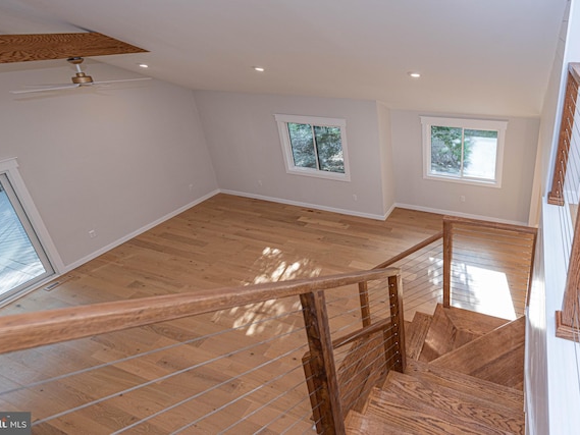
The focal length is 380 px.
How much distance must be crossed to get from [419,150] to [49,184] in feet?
18.5

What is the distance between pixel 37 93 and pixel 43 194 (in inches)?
54.3

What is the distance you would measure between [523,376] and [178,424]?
9.05 ft

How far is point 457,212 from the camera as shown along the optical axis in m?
6.30

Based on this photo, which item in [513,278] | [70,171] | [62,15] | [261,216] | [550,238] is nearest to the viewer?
[550,238]

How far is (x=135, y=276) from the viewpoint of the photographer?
18.5ft

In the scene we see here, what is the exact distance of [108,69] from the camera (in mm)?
5911

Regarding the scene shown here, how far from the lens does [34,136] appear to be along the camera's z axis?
17.2 ft

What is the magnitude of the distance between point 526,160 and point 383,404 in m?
4.69

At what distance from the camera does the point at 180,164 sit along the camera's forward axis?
289 inches

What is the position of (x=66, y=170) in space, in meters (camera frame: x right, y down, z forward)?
(-3.31, -0.69, 5.65)

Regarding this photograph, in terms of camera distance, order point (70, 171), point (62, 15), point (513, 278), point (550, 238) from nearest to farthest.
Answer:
point (550, 238) < point (62, 15) < point (513, 278) < point (70, 171)

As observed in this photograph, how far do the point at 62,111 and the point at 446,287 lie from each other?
218 inches

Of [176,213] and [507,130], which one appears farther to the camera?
[176,213]

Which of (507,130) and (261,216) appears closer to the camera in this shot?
(507,130)

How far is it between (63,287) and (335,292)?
3.91 metres

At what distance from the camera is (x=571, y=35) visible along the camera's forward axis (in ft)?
6.85

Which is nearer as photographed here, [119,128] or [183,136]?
[119,128]

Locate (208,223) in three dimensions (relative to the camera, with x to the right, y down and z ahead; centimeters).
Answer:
(-148, 11, 695)

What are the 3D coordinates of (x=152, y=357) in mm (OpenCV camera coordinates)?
(-1473, 1494, 4092)

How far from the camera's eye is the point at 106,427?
332 centimetres

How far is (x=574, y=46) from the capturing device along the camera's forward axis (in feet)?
6.89

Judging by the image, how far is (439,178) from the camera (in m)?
6.22
